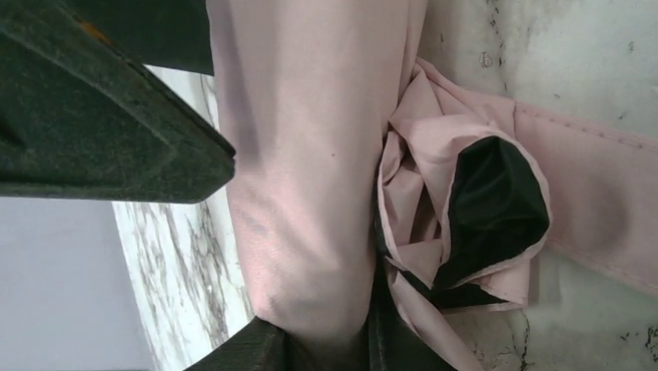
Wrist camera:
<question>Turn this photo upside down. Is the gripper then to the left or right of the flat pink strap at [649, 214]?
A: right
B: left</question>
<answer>A</answer>
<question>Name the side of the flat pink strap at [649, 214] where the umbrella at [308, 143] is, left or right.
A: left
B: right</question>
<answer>A</answer>
